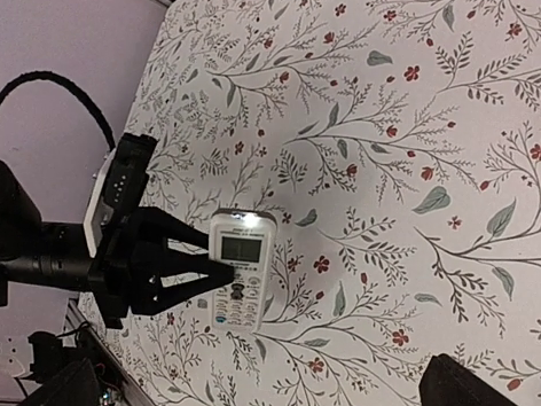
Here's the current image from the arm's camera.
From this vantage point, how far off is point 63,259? 0.277 m.
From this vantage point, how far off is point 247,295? 0.323 m.
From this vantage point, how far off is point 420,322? 0.289 m.
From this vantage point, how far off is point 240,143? 0.490 m.
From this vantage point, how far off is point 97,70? 0.752 m.
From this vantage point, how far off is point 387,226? 0.329 m.
